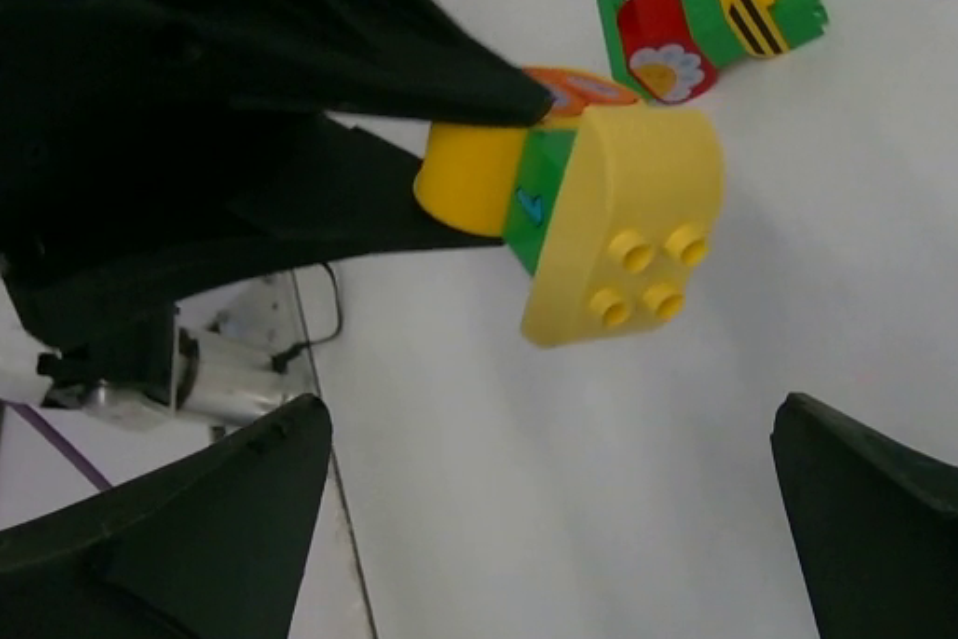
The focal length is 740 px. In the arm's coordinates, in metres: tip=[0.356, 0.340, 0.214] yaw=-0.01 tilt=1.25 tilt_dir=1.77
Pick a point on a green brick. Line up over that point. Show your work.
Green brick: at (548, 148)
Spot straight below the gripper: (834, 490)
Error right in the picture ~ -0.004 m
Error up in the picture ~ 0.065 m
Picture right, in the arm's axes = (cos(yaw), sin(yaw)) = (cos(-0.01), sin(-0.01)) = (1.000, -0.010)
Picture up, in the arm's axes = (-sin(yaw), cos(yaw)) = (0.010, 1.000)
Move = error right * picture right + error up * picture up = -0.004 * (1.000, -0.010) + 0.065 * (0.010, 1.000) = (-0.003, 0.065) m
Target = tip + move = (0.356, 0.340) + (-0.003, 0.065) = (0.353, 0.405) m
Length of the move = sqrt((-0.003)**2 + 0.065**2) = 0.065 m
Lined up to begin with (within 0.02 m)? 0.065 >= 0.02, so no
